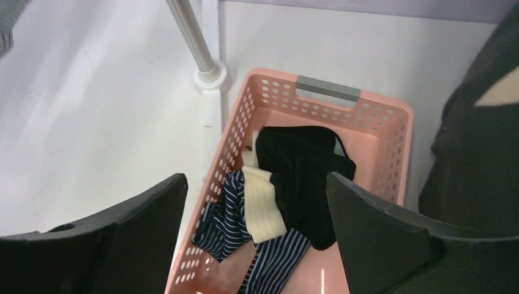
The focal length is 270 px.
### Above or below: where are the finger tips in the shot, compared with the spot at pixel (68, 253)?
above

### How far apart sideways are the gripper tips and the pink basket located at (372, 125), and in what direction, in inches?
6.3 right

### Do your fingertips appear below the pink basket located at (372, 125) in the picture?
yes

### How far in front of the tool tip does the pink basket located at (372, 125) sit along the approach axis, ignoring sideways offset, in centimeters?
17.2

